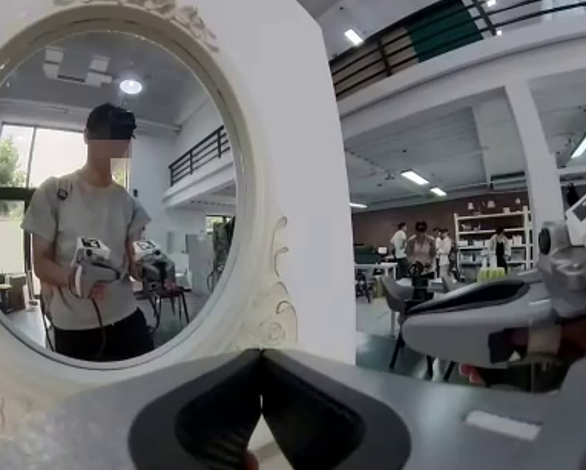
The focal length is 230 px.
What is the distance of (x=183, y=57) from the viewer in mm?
340

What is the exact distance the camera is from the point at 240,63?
1.336 feet

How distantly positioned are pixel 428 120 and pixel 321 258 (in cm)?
281.2

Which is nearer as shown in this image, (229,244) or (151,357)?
(151,357)

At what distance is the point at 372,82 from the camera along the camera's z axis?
267.3 centimetres

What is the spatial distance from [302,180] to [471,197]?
6.397 meters

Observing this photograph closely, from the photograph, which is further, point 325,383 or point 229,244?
point 229,244

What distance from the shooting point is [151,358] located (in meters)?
0.273

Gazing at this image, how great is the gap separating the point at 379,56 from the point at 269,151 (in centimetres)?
322.2

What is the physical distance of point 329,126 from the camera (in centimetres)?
71.4

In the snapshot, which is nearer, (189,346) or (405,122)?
(189,346)

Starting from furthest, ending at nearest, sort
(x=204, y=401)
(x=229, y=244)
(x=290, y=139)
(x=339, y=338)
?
1. (x=339, y=338)
2. (x=290, y=139)
3. (x=229, y=244)
4. (x=204, y=401)

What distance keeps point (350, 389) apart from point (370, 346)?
290.0cm

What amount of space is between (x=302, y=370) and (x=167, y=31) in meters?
0.517

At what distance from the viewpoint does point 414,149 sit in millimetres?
3648

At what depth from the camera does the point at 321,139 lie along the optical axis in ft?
2.164

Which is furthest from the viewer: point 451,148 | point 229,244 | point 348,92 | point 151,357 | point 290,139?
point 451,148

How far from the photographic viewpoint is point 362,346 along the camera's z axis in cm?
255.3

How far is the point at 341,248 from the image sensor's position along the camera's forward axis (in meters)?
0.692

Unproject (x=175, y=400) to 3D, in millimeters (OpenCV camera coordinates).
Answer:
(-35, 52, 57)

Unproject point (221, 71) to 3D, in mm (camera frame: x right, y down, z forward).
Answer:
(-123, -307, 367)

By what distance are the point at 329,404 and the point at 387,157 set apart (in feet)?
14.550

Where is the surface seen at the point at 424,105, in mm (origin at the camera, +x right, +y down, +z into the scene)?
(1421, -1356, 2176)
